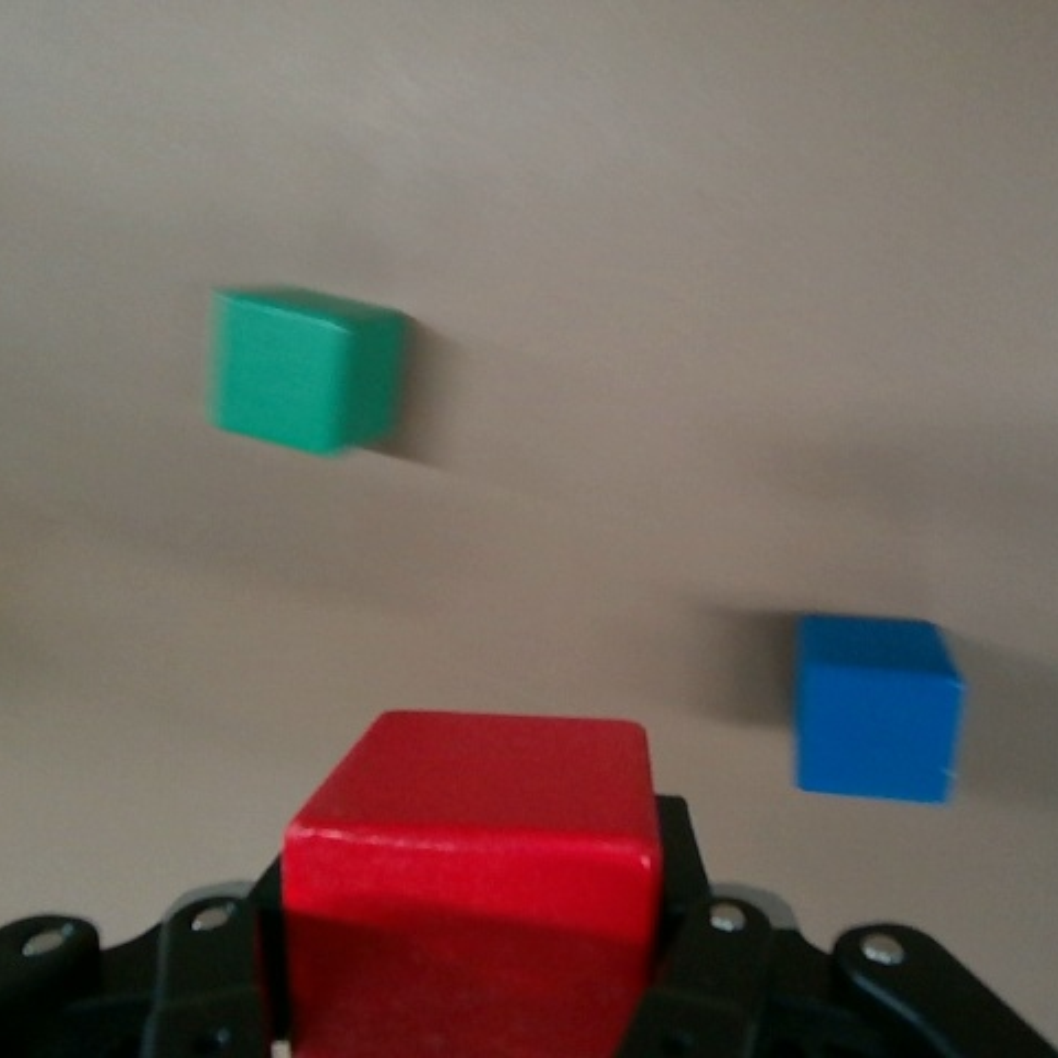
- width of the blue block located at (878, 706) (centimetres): 5.5
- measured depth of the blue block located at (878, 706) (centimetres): 28.8
